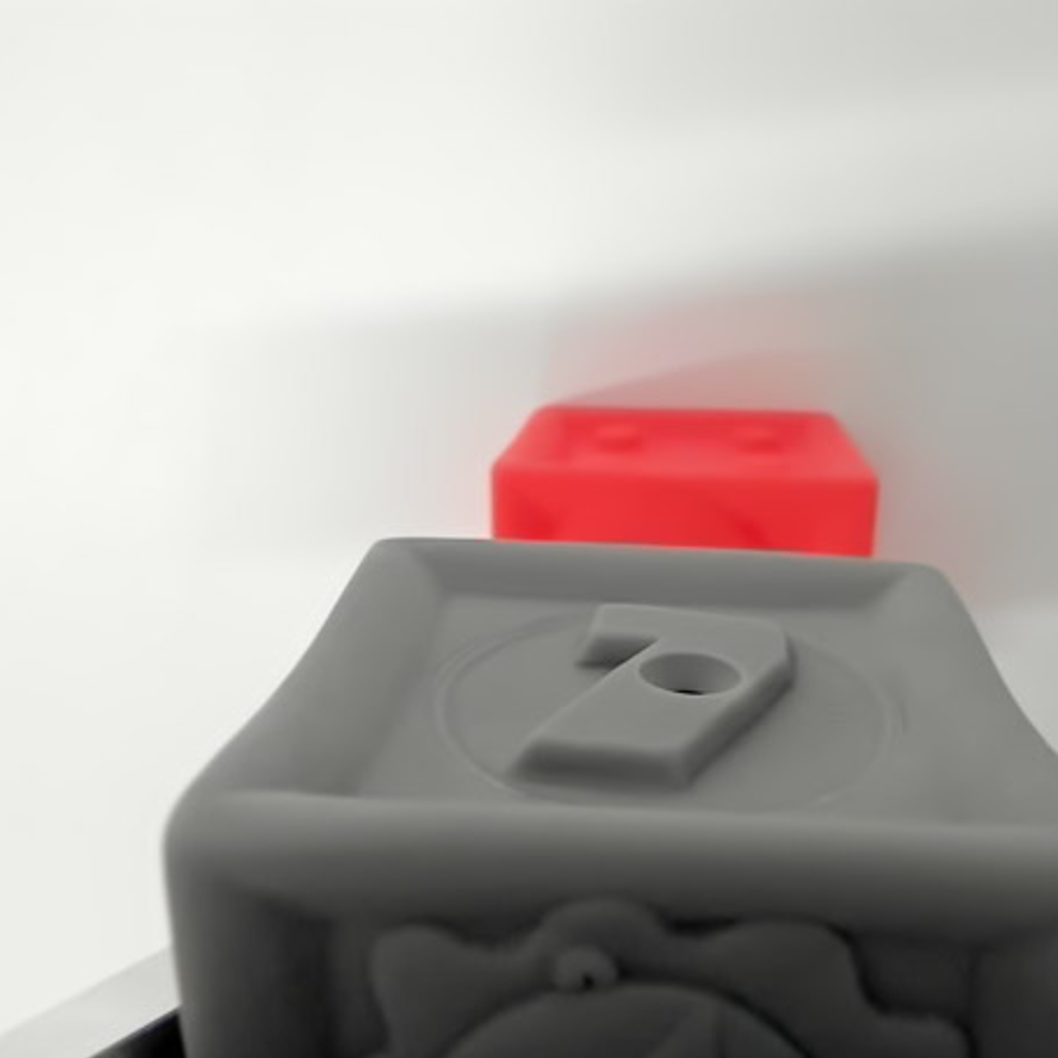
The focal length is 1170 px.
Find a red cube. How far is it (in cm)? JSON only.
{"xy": [591, 475], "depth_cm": 16.5}
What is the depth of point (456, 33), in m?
0.194
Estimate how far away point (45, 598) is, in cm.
22.2
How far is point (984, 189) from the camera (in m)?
0.200
